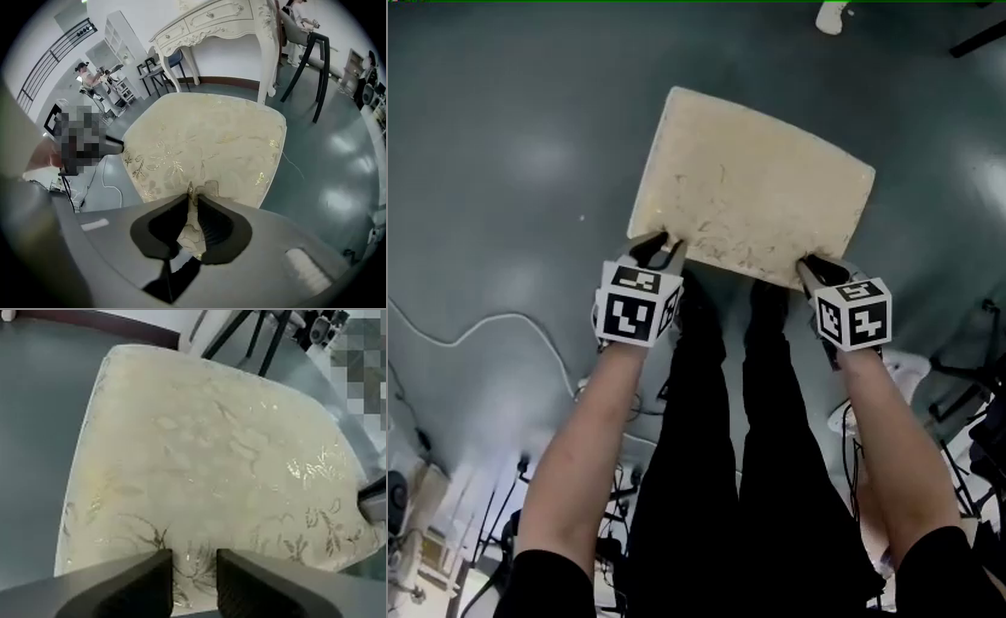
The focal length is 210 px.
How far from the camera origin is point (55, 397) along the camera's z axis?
2.055 ft

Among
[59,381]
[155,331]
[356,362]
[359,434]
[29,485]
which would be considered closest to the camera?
[29,485]

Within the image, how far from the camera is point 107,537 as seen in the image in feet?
0.34

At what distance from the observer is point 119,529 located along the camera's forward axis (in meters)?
0.11

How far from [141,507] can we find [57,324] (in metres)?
1.22

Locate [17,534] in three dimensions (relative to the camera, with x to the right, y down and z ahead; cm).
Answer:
(-40.5, 16.7, 39.1)

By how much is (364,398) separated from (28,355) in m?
5.59

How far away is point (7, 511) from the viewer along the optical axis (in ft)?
1.32

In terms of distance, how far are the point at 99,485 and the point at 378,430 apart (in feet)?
14.51

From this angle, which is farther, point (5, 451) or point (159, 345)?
point (159, 345)

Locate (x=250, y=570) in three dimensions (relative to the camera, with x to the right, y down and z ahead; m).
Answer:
(0.022, 0.042, 0.075)

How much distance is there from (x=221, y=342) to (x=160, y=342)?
336mm

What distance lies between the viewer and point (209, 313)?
0.56 m

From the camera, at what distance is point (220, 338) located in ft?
3.07

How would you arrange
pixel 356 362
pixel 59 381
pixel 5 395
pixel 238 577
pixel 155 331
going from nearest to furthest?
pixel 238 577 → pixel 5 395 → pixel 59 381 → pixel 155 331 → pixel 356 362

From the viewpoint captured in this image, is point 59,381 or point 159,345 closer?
point 59,381

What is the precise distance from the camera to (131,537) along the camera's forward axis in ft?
0.35

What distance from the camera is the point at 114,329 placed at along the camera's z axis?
0.93m

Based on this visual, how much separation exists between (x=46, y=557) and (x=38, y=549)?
0.090ft

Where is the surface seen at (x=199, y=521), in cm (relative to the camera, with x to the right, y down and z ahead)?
(0.4, 3.4, 12.1)

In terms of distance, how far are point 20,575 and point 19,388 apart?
60.5 cm

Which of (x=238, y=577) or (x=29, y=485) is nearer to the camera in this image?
(x=238, y=577)

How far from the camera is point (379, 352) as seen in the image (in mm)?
3552
